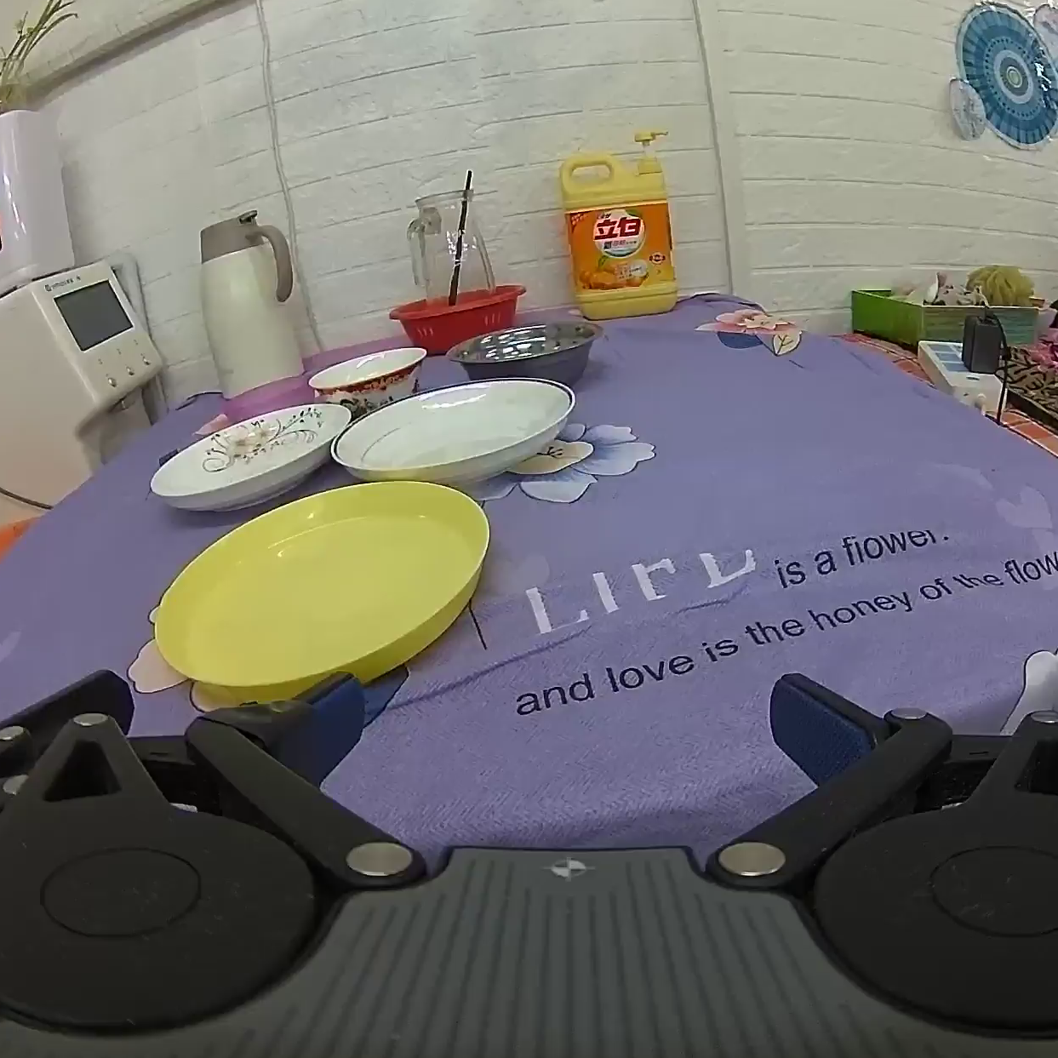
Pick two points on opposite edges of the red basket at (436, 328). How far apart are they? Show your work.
Real span: about 14.4 cm
Opposite edges: (405, 331), (515, 311)
Span in the image = sqrt((515 - 405)^2 + (331 - 311)^2) = 112 px
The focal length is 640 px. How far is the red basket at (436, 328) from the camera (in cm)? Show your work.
Distance = focal length * real span / span in the image = 640 * 14.4 / 112 = 82.3 cm
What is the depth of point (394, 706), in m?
0.229
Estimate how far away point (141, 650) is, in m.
0.280
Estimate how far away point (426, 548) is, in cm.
32.9
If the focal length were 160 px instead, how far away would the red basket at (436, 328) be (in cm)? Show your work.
Distance = focal length * real span / span in the image = 160 * 14.4 / 112 = 20.6 cm
